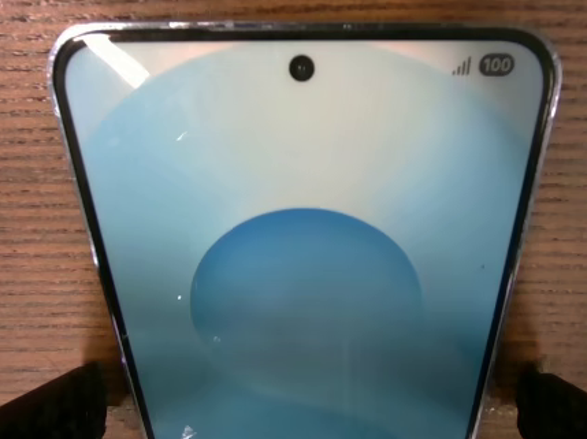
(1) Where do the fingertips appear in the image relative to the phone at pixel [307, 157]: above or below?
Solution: below
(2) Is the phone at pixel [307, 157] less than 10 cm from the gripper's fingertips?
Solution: yes
